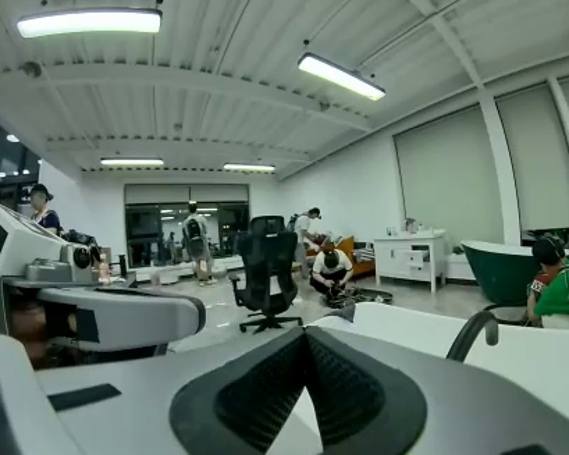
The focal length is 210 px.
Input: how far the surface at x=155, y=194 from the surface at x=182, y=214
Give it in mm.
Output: approx 862 millimetres
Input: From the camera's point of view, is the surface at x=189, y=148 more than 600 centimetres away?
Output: No
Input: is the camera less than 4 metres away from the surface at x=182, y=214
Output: No
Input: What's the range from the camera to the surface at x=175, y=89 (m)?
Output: Its depth is about 2.293 metres.
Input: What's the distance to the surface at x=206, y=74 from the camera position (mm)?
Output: Around 2059 millimetres.
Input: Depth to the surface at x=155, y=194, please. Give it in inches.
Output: About 189.3 inches.
